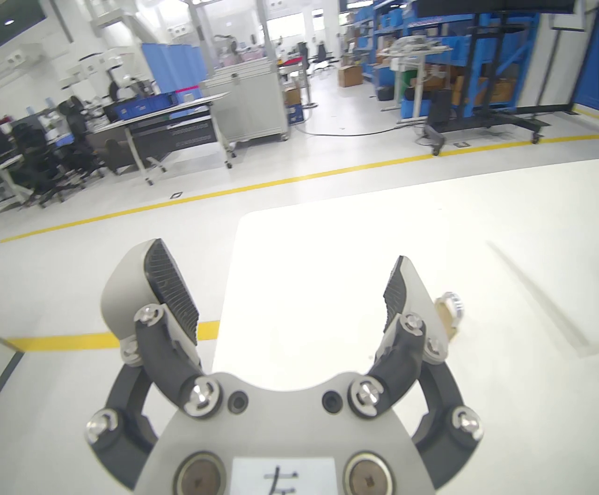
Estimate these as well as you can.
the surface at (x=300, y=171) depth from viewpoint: 229.2 centimeters
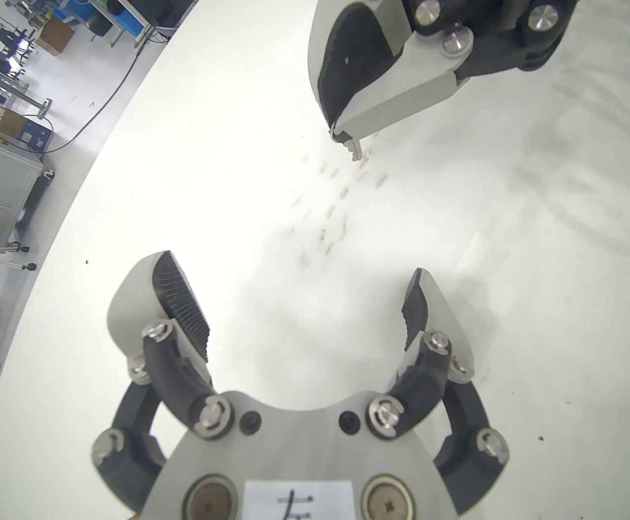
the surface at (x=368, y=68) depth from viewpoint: 9.7 centimeters
